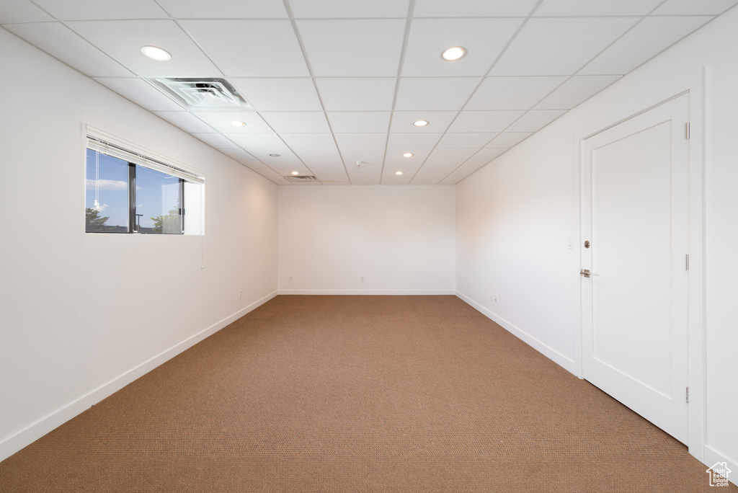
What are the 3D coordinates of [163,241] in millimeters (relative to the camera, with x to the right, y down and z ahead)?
(-2164, -57, 2992)

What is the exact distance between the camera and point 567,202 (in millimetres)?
2809

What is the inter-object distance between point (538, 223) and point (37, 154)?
4.42 meters

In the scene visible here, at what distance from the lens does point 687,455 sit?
5.61 feet

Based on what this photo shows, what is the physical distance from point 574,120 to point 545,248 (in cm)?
131

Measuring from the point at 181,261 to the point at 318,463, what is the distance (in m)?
2.67

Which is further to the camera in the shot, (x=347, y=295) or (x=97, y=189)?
(x=347, y=295)

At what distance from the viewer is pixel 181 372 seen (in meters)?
2.80

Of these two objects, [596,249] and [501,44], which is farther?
[596,249]

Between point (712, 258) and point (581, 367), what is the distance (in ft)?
4.87

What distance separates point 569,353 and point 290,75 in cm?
356

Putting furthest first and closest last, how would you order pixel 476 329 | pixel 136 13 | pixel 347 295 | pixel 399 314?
pixel 347 295 → pixel 399 314 → pixel 476 329 → pixel 136 13

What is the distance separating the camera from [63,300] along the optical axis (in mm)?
2023

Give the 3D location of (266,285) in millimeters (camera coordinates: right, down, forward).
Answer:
(-2134, 816, 5891)

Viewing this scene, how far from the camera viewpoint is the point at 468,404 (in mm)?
2262

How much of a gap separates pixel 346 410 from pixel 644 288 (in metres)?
2.37

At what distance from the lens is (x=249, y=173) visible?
4969 millimetres

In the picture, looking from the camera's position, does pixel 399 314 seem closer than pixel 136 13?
No

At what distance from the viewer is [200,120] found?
295 cm

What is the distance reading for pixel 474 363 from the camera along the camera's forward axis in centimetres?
302

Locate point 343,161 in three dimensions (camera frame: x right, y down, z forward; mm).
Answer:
(-415, -1373, 4598)

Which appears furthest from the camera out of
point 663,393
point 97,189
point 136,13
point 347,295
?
point 347,295

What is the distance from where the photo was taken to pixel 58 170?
1.99 meters
